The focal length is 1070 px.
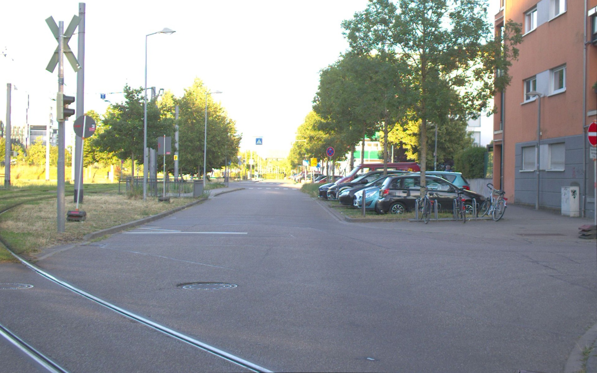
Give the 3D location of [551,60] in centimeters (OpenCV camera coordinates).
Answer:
(994, -475, 4151)

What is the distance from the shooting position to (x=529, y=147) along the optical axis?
4524 centimetres

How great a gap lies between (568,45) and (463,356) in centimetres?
3162

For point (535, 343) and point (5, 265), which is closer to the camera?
point (535, 343)

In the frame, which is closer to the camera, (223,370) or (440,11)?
(223,370)

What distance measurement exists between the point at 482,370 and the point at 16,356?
12.1 ft

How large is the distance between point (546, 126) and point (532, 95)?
9.60ft

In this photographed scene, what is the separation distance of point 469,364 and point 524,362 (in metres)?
0.54

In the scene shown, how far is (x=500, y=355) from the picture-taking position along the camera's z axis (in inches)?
366

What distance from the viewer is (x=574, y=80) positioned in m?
38.5

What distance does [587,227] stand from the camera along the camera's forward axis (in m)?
30.3

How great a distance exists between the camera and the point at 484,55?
32584mm

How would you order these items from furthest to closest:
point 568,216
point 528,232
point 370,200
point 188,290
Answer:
1. point 370,200
2. point 568,216
3. point 528,232
4. point 188,290

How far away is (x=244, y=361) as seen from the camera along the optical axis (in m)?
8.50

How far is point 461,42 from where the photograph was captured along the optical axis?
35.6 m

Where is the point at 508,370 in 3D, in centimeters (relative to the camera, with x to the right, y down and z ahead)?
(170, 149, 854)

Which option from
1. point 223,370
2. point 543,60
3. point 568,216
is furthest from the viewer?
point 543,60

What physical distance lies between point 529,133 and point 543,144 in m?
2.65

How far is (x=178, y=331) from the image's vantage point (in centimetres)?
1010

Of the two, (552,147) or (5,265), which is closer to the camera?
(5,265)

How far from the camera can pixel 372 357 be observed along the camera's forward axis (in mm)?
8862

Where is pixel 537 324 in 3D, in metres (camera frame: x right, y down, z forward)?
(2.52, 1.48, 11.15)

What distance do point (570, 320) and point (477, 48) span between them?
72.8 feet
